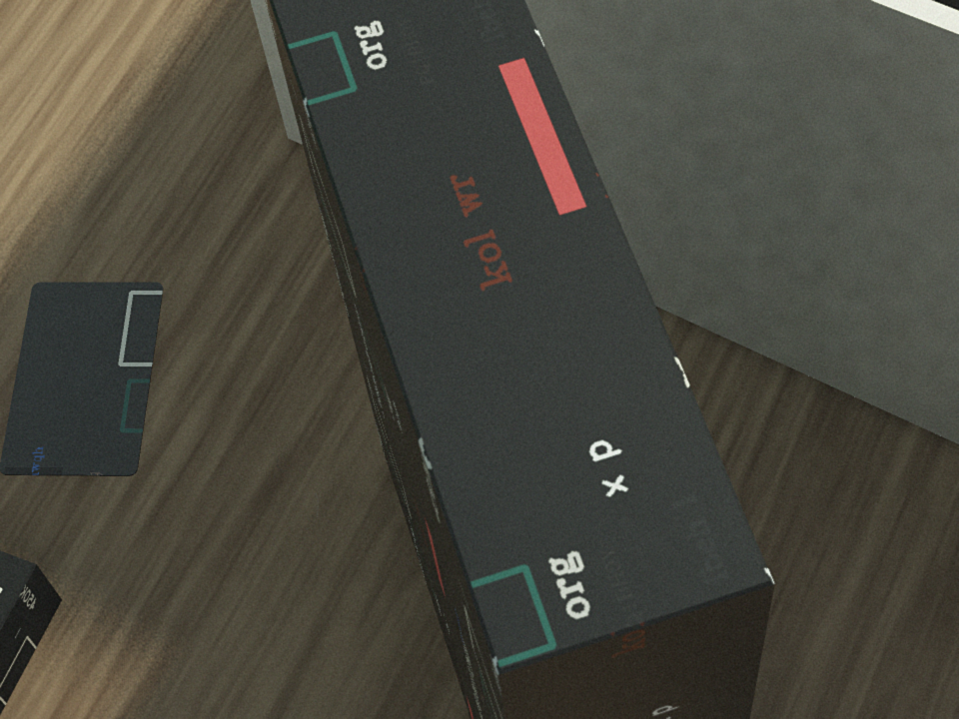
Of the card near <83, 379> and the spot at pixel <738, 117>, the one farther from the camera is the card near <83, 379>.
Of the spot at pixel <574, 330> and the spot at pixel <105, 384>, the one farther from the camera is the spot at pixel <105, 384>.
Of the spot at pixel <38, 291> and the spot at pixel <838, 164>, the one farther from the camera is the spot at pixel <38, 291>.
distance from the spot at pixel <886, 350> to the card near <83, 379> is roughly 31 centimetres
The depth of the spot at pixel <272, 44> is 72 centimetres.
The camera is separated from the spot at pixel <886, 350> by 67 centimetres.
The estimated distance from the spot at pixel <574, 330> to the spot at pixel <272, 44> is 36 centimetres.
